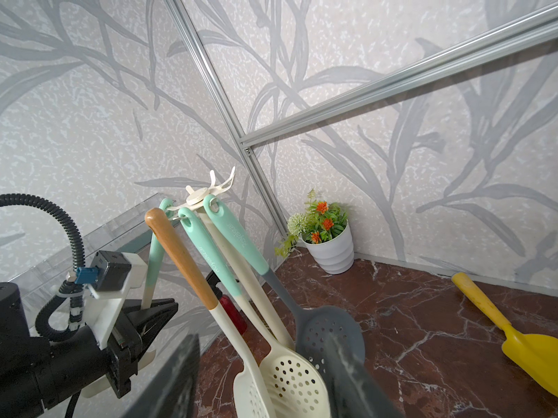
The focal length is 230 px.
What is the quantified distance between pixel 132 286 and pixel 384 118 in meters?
0.489

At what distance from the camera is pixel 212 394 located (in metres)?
0.512

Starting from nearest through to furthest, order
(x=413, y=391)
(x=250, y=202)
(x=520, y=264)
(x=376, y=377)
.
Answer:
(x=413, y=391), (x=376, y=377), (x=520, y=264), (x=250, y=202)

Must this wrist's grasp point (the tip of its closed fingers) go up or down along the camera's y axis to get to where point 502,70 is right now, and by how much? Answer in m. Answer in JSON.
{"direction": "up", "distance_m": 0.225}

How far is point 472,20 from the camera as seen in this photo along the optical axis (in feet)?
1.097

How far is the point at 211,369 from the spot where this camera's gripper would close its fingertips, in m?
0.595

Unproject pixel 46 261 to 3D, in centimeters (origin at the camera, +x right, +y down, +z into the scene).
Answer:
(-50.8, 10.7, 47.0)

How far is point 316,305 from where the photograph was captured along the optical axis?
0.599m

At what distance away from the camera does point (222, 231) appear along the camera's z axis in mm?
251

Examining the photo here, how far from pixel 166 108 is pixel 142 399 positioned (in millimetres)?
708

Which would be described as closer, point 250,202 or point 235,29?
point 235,29

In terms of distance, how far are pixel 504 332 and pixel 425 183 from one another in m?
0.254

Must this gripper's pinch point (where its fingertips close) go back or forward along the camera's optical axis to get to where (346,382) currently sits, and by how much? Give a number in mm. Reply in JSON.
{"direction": "back", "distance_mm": 25}

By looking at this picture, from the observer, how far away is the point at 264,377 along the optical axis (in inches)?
13.35

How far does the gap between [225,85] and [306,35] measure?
310 millimetres

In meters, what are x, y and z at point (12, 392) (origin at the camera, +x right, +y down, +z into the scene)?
(-0.235, 0.151, 0.185)

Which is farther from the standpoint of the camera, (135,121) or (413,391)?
(135,121)

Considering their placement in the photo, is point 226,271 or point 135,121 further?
point 135,121

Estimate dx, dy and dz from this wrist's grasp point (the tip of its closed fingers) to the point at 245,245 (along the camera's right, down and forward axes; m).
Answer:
(-0.032, -0.013, 0.171)

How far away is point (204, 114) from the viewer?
27.66 inches

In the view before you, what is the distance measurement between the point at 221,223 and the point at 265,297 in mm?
130

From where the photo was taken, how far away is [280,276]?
75.0 centimetres

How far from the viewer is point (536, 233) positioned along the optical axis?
16.58 inches

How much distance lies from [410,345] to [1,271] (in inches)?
31.65

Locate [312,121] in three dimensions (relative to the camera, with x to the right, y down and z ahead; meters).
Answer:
(0.071, -0.181, 0.528)

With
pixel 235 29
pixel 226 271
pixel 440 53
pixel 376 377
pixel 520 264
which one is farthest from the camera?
pixel 235 29

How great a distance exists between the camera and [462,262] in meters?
0.526
